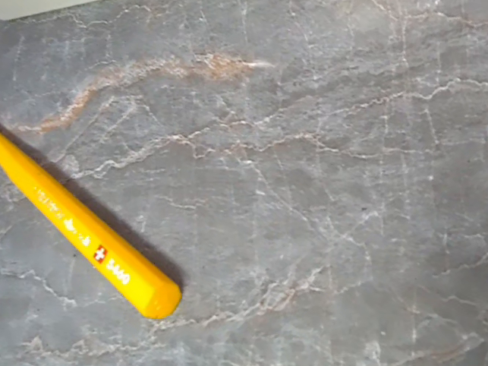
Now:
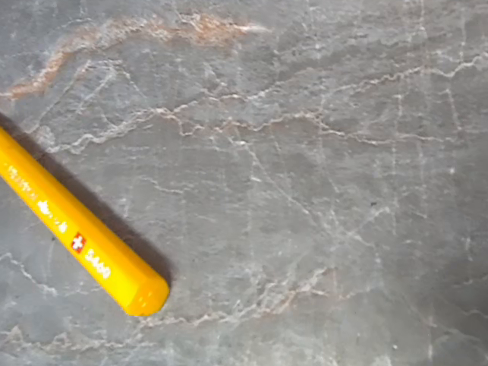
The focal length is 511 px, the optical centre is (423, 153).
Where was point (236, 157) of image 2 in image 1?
[243, 175]
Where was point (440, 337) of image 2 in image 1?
[422, 322]
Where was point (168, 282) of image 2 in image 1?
[181, 288]
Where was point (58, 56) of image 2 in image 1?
[85, 94]
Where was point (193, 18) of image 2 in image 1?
[207, 57]
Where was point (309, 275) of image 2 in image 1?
[307, 274]
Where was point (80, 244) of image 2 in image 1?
[101, 255]
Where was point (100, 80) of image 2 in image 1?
[122, 113]
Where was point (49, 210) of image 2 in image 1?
[74, 227]
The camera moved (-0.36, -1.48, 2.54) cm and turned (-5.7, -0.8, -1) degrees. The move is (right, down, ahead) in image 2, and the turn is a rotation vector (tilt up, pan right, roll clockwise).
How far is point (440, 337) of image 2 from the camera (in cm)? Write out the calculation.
Match in image 1: (422, 322)
Lens distortion: small, but non-square pixels can throw off triangulation
Estimated depth ~ 14.7 cm
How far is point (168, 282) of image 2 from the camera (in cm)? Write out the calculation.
Match in image 1: (181, 288)
Lens distortion: small, but non-square pixels can throw off triangulation
Estimated depth ~ 17.7 cm
